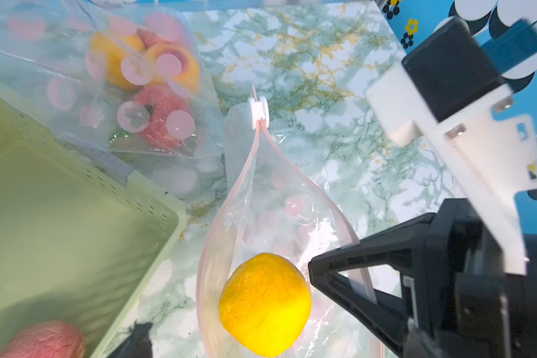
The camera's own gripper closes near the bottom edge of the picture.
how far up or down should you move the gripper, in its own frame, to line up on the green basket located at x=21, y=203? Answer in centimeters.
It's 6.7 centimeters down.
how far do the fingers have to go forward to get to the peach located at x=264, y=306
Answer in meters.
Close to 0.069 meters.
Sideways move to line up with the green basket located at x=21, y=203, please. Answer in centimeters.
25.4 centimeters left, roughly.
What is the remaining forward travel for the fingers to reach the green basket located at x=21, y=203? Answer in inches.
Roughly 7.5 inches.
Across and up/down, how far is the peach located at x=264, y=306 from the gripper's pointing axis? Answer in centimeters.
It's 0.5 centimeters left and 6.3 centimeters down.
